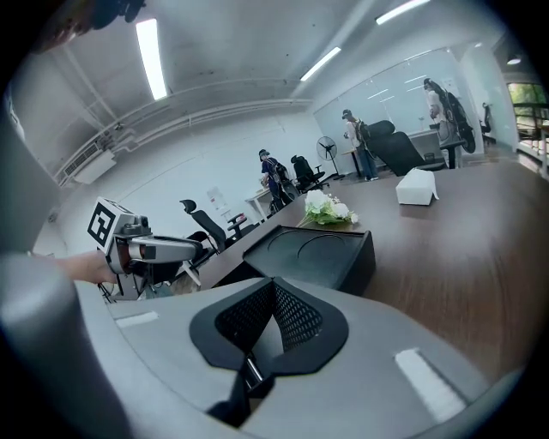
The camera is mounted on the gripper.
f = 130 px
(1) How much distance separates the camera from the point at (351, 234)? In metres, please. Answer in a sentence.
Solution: The range from the camera to the point at (351, 234) is 0.198 m.
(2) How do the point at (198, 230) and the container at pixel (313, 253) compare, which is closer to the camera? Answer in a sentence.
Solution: Depth-wise, of the point at (198, 230) and the container at pixel (313, 253), the nearer is the container at pixel (313, 253).
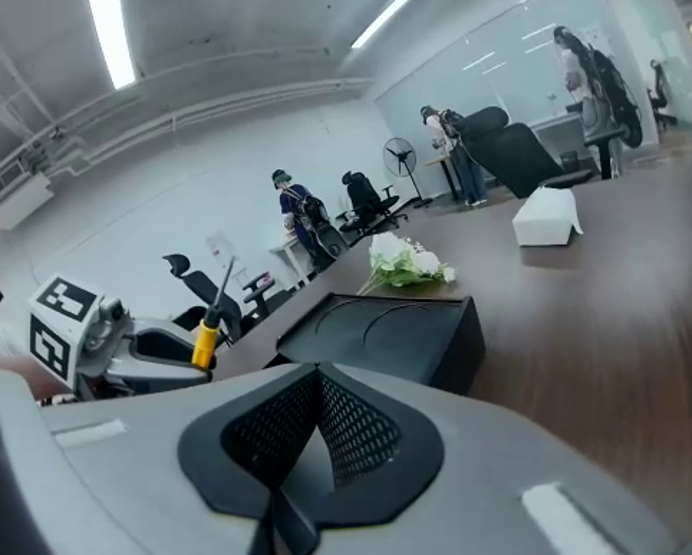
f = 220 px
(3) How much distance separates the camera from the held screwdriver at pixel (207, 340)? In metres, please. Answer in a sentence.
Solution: The range from the camera to the held screwdriver at pixel (207, 340) is 0.178 m.
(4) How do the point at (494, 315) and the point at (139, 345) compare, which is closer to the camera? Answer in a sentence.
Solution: Depth-wise, of the point at (494, 315) and the point at (139, 345), the nearer is the point at (139, 345).
